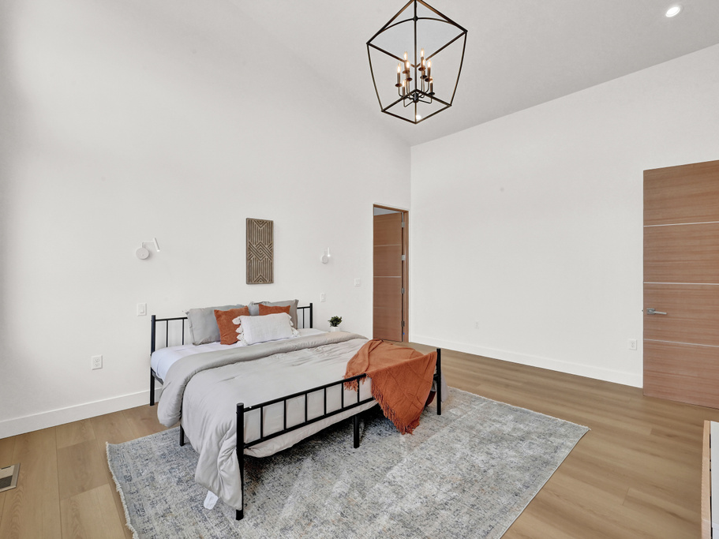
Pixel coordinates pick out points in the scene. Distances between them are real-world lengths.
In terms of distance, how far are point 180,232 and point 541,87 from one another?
13.9 ft

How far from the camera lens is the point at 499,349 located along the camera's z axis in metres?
4.68

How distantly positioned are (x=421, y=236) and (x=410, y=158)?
1336 mm

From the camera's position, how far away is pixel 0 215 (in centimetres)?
249

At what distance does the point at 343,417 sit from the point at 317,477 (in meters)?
0.37

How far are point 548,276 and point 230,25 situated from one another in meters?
4.56

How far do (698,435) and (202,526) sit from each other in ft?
11.2

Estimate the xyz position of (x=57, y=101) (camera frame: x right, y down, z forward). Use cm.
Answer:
(-235, -131, 270)

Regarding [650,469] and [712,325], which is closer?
[650,469]

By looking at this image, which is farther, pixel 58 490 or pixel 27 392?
pixel 27 392

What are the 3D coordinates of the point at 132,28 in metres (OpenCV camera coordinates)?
(-2.00, -2.12, 3.05)

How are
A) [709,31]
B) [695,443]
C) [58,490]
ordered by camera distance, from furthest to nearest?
[709,31] > [695,443] > [58,490]

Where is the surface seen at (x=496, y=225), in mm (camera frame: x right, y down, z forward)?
(1864, -598, 4722)

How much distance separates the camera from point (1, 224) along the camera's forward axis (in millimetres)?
2491

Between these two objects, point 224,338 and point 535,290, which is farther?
point 535,290

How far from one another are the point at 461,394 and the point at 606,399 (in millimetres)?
1345

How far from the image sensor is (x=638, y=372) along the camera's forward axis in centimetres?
361

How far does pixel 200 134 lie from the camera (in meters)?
3.44

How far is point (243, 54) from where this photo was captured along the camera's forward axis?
3.76m

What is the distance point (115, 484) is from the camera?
1.98 m

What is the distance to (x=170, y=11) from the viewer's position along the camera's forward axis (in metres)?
3.27

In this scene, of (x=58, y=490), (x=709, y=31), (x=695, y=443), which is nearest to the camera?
(x=58, y=490)

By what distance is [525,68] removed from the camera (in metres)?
3.74
